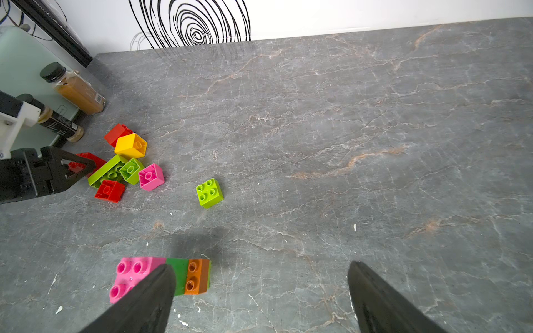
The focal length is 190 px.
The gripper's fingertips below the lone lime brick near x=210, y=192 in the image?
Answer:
yes
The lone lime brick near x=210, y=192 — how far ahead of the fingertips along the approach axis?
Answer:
17.0 cm
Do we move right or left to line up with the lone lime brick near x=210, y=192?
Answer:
left
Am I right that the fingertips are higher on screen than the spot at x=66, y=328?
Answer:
yes
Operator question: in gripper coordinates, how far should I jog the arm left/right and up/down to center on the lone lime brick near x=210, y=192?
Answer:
left 7.9 cm / down 7.0 cm
